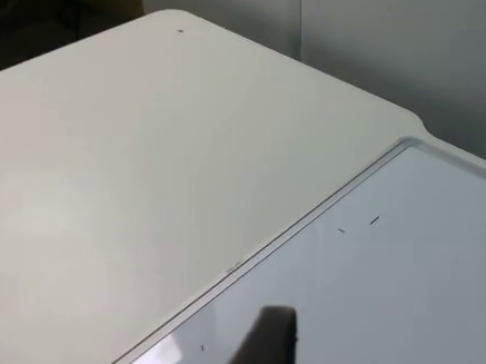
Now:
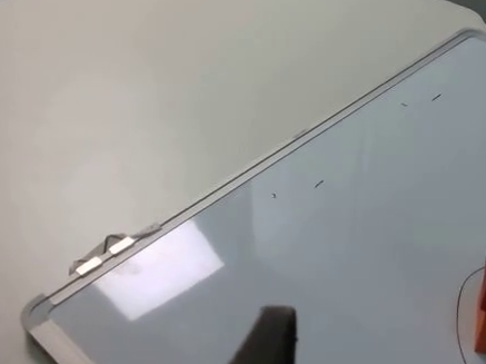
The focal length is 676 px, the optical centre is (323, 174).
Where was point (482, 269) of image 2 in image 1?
out of view
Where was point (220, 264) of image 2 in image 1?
out of view
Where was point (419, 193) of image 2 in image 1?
[354, 339]
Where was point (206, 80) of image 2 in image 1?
[137, 201]
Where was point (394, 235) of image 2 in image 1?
out of view
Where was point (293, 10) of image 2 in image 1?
[231, 113]
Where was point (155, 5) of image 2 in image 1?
[88, 108]
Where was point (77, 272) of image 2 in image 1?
out of view
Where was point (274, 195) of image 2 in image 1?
[202, 346]
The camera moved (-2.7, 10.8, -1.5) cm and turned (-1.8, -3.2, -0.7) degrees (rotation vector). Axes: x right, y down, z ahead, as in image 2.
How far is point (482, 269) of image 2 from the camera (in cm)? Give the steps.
In image 1: out of view, so can't triangulate
Depth by eye ≈ 53.0 cm
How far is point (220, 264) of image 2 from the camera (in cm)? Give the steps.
In image 1: out of view, so can't triangulate
Depth by eye ≈ 53.4 cm
